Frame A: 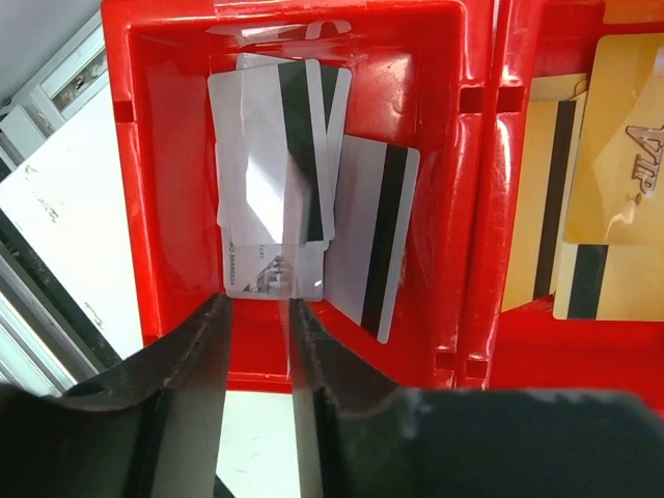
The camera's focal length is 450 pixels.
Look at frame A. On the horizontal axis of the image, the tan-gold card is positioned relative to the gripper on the right.
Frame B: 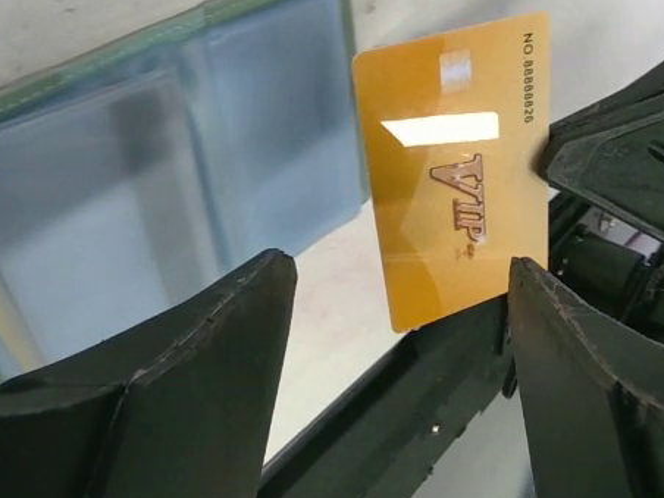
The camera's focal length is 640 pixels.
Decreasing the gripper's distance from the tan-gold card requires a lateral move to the right.
